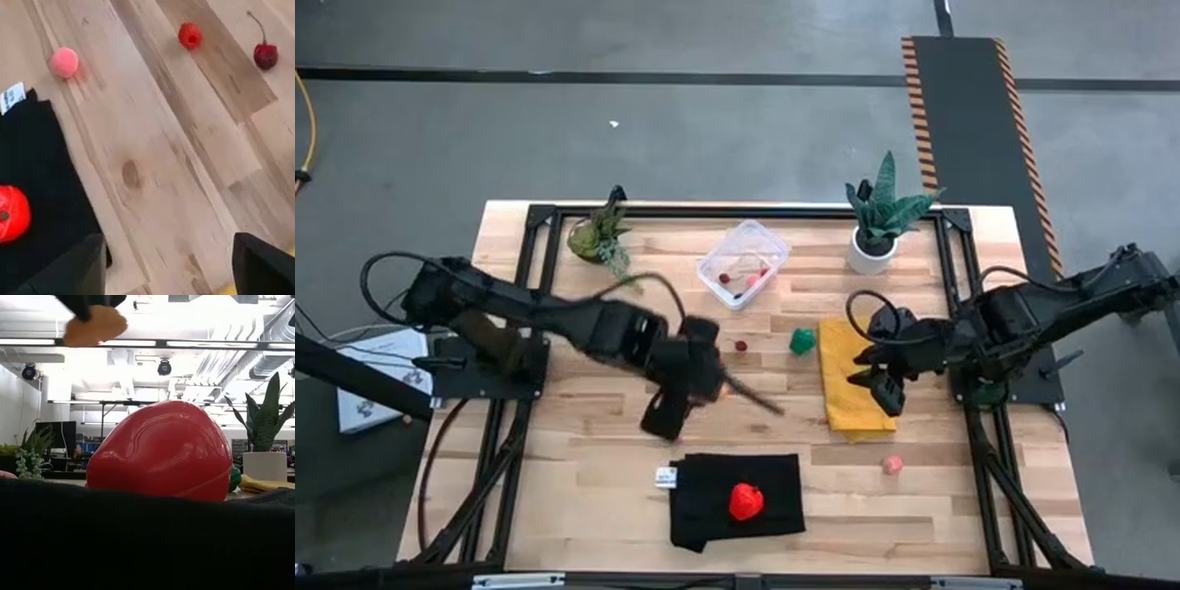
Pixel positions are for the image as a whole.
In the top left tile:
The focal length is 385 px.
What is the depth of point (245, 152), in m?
0.342
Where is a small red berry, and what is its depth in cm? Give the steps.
Location: (190, 36)
Edge pixels: (183, 22), (196, 49)
Span in pixels = √((196 - 183)² + (49 - 22)²) = 30 px
Actual span ≈ 2.9 cm
Depth = focal length × actual span / span in pixels = 385 × 2.9 / 30 = 37.2 cm
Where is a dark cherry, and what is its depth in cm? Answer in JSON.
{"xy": [264, 55], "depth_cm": 34.9}
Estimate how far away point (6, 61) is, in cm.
48.8
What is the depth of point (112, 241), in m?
0.362
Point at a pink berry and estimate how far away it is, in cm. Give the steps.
Location: (62, 61)
Edge pixels: (64, 46), (64, 79)
Span in pixels = 79 - 46 = 33 px
Actual span ≈ 3.6 cm
Depth = focal length × actual span / span in pixels = 385 × 3.6 / 33 = 42.0 cm
